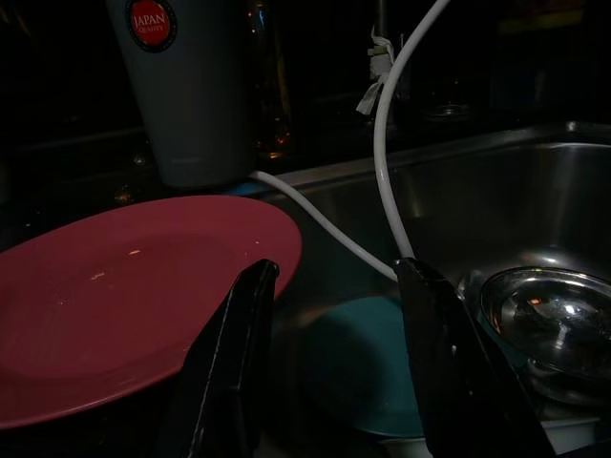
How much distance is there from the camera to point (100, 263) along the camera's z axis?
287mm

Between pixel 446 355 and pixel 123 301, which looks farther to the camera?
pixel 123 301

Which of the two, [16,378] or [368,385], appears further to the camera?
[368,385]

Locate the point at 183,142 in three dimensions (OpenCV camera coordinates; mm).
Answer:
(-128, -86, 397)

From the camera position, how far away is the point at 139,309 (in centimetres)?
23.6

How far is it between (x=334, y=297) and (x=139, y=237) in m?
0.288

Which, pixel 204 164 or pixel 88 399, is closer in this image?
pixel 88 399

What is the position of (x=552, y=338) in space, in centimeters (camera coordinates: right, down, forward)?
(25.7, 11.7, 41.7)

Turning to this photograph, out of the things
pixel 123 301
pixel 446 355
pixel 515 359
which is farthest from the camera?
pixel 515 359

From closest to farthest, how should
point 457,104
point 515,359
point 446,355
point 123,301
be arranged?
point 446,355 → point 123,301 → point 515,359 → point 457,104

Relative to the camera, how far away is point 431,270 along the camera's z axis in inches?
3.66

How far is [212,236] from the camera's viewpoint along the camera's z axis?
0.972 feet

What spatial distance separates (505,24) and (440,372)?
2.010 ft

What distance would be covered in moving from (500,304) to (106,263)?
40.4 centimetres

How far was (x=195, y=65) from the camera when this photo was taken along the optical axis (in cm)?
36.6

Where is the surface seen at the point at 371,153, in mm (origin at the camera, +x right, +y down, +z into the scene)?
(77, -95, 498)

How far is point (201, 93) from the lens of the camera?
380 mm

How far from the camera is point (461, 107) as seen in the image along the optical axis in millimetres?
575

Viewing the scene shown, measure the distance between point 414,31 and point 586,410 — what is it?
0.394 m

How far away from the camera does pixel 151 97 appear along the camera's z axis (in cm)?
38.1

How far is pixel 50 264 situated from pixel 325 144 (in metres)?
0.346

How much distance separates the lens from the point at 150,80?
1.219ft

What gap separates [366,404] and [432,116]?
39.0cm
